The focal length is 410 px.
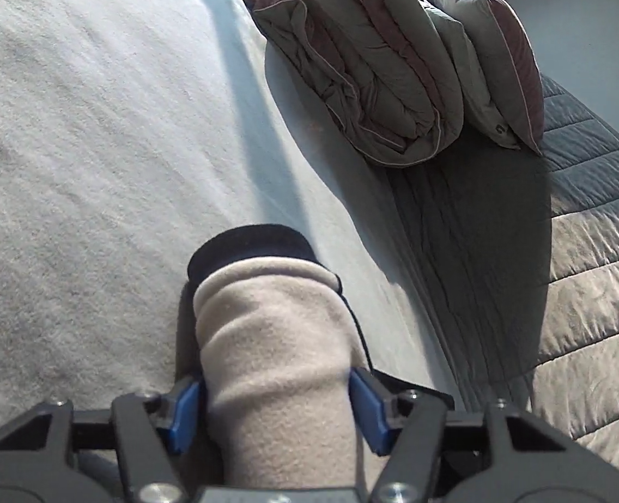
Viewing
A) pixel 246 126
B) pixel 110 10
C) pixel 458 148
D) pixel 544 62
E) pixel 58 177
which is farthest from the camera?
pixel 544 62

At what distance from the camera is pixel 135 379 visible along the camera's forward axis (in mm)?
124

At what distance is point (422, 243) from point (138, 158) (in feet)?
2.139

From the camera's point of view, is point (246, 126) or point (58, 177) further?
point (246, 126)

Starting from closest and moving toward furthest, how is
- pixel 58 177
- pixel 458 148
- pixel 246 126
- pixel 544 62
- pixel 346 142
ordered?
pixel 58 177
pixel 246 126
pixel 346 142
pixel 458 148
pixel 544 62

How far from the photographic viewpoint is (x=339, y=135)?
0.705 meters

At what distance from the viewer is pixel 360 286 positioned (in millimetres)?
379

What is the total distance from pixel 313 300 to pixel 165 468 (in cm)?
9.6

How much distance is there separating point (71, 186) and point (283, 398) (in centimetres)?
11.0

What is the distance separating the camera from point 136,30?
0.231 meters

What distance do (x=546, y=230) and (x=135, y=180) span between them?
77.2 centimetres

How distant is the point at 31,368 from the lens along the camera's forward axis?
0.299ft

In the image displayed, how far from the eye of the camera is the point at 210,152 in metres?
0.247

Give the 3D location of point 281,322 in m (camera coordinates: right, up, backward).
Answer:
(-0.009, -0.024, -0.136)

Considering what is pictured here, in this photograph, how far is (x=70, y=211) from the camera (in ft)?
0.422

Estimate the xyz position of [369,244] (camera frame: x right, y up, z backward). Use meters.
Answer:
(0.072, 0.008, -0.487)

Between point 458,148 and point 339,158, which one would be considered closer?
point 339,158

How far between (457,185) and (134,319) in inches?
32.90

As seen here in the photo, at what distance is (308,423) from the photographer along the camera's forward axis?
0.119 meters

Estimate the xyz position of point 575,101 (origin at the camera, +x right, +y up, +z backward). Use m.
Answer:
(0.760, 0.434, -0.918)

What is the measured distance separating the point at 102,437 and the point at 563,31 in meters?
1.766

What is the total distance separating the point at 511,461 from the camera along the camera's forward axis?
6.4cm
